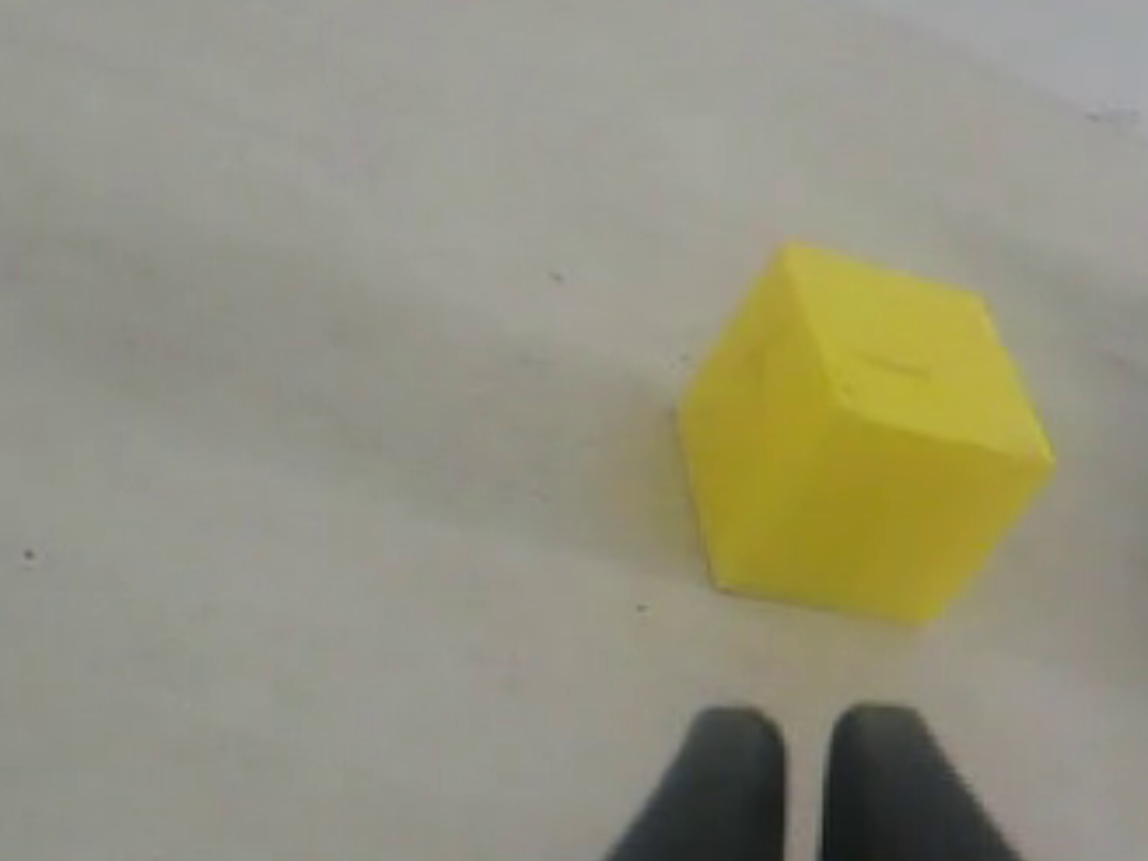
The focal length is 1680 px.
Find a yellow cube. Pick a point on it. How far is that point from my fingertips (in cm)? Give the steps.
Where the fingertips would meet: pixel (805, 833), depth ≈ 12.1 cm
Yellow cube: pixel (859, 428), depth ≈ 36.4 cm
Forward = object depth − fingertip depth = 36.4 − 12.1 = 24.3 cm
Right of the fingertips ≈ 1.1 cm
Down from the fingertips ≈ -3.1 cm
Total distance = √(forward² + right² + down²) = √(24.3² + 1.1² + (-3.1)²) = 24.5 cm
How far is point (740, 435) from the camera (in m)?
0.395
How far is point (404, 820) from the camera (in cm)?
31.0
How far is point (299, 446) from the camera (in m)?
0.364
